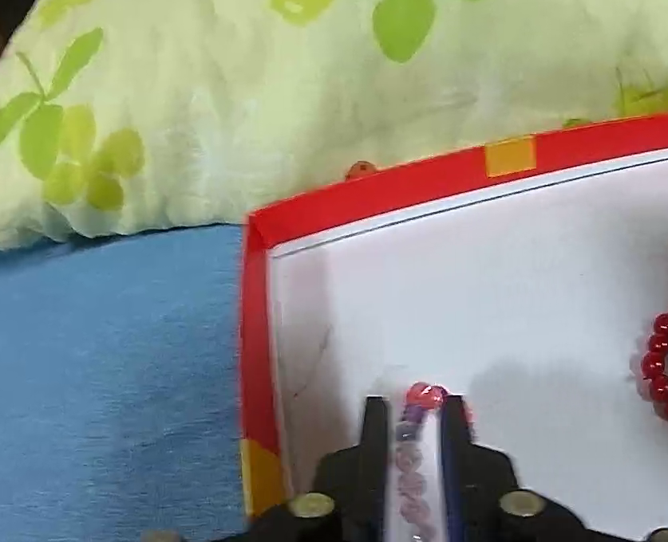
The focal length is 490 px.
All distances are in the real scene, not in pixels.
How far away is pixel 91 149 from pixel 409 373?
0.19 m

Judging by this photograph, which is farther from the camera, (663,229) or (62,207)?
(62,207)

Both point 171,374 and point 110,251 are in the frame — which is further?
point 110,251

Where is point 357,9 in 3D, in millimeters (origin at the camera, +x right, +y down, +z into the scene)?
(8, -125, 210)

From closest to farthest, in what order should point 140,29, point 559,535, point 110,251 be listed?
1. point 559,535
2. point 140,29
3. point 110,251

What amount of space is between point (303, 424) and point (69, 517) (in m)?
0.12

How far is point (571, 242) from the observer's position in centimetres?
19.4

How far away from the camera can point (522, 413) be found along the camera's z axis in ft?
0.50

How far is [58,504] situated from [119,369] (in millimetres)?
72

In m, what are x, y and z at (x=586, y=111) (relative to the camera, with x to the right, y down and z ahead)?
(0.132, -0.087, 0.227)

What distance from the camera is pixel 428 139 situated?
0.795ft

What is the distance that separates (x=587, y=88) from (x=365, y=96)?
0.382ft

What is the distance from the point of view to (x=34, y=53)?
0.26 meters

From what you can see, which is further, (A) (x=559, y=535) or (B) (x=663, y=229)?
(B) (x=663, y=229)

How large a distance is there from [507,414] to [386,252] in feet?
0.30

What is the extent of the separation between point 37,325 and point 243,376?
179 mm

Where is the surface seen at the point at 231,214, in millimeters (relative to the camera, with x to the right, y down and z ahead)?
(-54, -30, 255)

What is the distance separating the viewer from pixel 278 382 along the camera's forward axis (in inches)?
7.19

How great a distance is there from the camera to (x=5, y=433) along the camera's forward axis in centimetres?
20.7

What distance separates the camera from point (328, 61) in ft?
0.71

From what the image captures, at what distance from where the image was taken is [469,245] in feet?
0.68

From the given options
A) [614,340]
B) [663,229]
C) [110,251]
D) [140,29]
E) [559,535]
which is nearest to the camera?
[559,535]

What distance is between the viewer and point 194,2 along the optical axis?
22.7 centimetres
